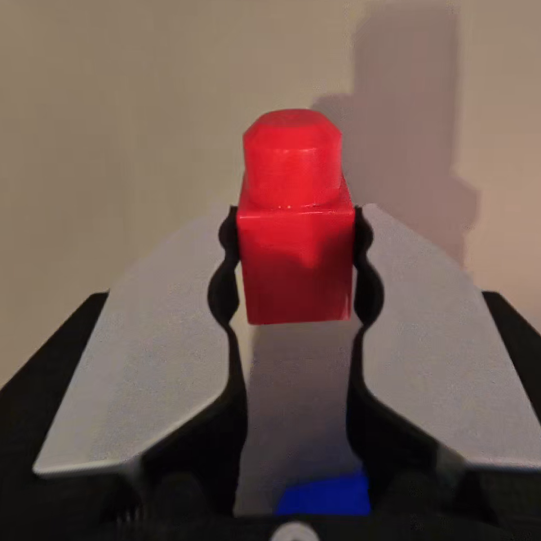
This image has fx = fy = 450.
farther from camera: the spot at (x=451, y=61) or the small red one-stud block at (x=291, y=231)?
spot at (x=451, y=61)
The spot at (x=368, y=353) — depth (m)? Number only.
0.081
Given the spot at (x=319, y=26) and the spot at (x=209, y=247), return the one farther from the camera.
spot at (x=319, y=26)
Could you figure out which of the spot at (x=373, y=119) and the spot at (x=395, y=409) is farther away?
spot at (x=373, y=119)
If you measured straight from the small red one-stud block at (x=291, y=231) to the spot at (x=368, y=353) with a ruler, what would you get (m)? Number only.
0.049
Work out how far the spot at (x=334, y=335) is from the camera's viewpoint. Measure in m. Number only.
0.245
